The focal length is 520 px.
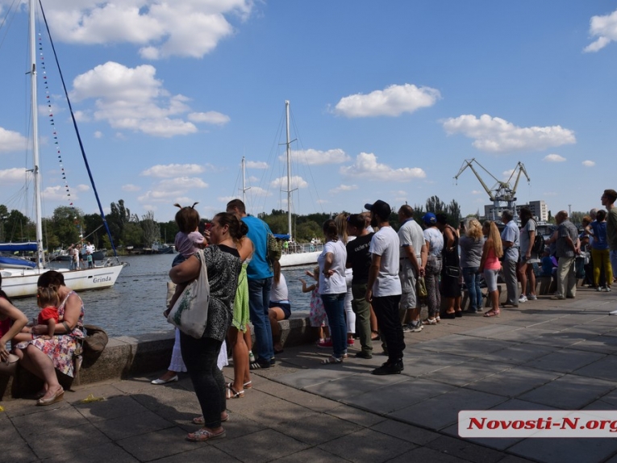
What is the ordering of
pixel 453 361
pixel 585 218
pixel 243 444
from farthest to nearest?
pixel 585 218
pixel 453 361
pixel 243 444

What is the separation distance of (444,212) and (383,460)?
5964mm

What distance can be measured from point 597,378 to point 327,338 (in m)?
3.25

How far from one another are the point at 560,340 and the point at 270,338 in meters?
3.65

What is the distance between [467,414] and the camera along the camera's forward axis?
4.03 meters

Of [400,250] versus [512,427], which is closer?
[512,427]

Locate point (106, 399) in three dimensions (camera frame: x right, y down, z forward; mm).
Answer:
(-1861, 1547, 4733)

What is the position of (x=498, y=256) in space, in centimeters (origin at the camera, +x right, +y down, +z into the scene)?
(321, 43, 882)

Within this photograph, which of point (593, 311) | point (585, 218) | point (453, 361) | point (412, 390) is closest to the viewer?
point (412, 390)

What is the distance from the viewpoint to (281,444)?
3.61 m

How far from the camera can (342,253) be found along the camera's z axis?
6.05 metres

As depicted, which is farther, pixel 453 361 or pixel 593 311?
pixel 593 311

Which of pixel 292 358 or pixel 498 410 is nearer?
pixel 498 410

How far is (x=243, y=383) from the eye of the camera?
192 inches

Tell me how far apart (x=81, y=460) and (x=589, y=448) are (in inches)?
131

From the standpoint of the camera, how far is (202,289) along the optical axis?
3713 mm

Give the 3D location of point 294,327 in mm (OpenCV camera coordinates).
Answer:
(-184, 1287, 6904)

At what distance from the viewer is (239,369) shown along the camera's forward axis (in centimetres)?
475

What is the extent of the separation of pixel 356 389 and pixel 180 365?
1798 millimetres

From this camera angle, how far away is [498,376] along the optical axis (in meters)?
5.03

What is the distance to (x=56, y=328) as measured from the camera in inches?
194

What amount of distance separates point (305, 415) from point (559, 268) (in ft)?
25.8

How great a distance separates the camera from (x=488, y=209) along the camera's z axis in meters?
65.6
